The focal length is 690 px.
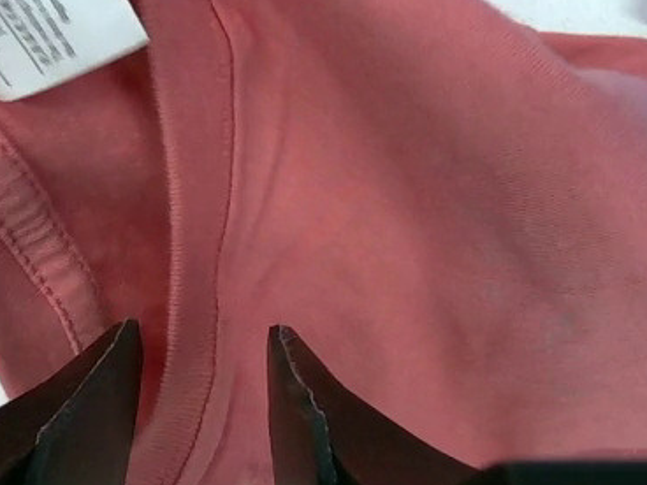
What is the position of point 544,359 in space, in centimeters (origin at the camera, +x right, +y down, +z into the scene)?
(6.2, 3.3, 20.3)

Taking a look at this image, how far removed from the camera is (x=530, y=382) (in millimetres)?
207

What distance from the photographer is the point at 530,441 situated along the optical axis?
0.709 ft

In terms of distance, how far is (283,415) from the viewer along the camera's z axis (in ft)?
0.347

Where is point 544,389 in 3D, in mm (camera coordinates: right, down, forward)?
(63, 43, 207)

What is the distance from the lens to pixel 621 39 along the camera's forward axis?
0.254 m

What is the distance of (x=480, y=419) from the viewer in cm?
21.8

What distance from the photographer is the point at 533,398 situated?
20.9cm

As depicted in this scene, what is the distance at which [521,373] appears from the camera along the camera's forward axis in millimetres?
206

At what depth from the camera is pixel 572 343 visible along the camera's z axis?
0.199 m

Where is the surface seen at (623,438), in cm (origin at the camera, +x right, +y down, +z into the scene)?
(8.6, 5.7, 20.9)

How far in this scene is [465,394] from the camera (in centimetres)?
21.5
